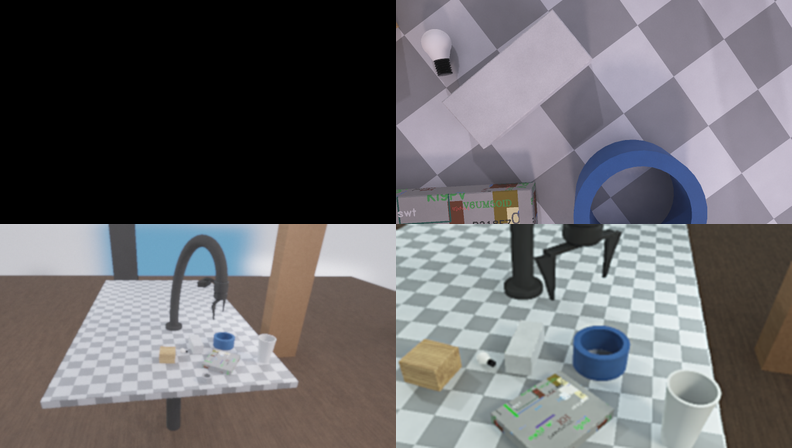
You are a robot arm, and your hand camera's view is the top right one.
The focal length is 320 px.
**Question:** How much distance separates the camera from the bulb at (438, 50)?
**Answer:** 24.8 cm

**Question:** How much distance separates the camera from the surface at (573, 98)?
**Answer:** 27.2 cm

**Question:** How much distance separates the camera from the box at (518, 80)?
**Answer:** 22.9 cm

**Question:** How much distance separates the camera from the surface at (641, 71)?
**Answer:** 27.2 cm

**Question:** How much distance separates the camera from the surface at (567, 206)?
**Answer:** 27.9 cm

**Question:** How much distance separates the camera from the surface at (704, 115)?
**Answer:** 27.7 cm

